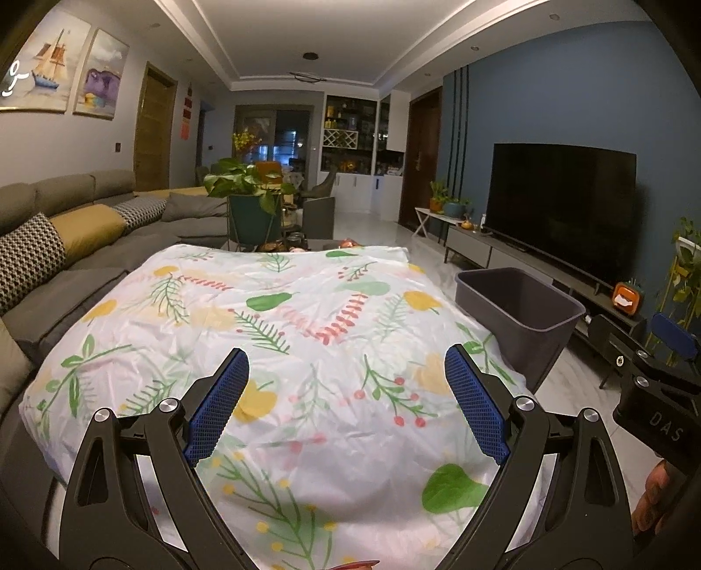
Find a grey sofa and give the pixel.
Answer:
(80, 283)

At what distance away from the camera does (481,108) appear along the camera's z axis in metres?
2.184

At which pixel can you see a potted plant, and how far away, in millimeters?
(252, 206), 708 millimeters

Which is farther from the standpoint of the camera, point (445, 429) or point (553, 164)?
point (553, 164)

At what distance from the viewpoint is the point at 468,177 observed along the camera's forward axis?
2.648 meters

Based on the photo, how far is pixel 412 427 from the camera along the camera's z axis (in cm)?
24.4

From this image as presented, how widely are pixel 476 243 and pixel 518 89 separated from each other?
5.213 ft

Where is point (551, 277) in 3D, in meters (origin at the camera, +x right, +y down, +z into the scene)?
(1.222, -0.017, 1.270)

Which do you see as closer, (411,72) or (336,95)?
(411,72)

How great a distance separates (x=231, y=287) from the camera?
47.3 cm

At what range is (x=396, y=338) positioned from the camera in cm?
35.4

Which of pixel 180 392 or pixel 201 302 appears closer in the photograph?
pixel 180 392

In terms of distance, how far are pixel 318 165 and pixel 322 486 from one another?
16.840 feet

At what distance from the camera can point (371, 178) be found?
15.922 feet

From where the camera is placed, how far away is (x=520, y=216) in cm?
178.4

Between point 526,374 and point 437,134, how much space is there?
12.380ft

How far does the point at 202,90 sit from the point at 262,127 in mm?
1470

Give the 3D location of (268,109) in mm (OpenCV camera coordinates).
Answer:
(-1525, -3262, 4180)

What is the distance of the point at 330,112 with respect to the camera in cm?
438.1
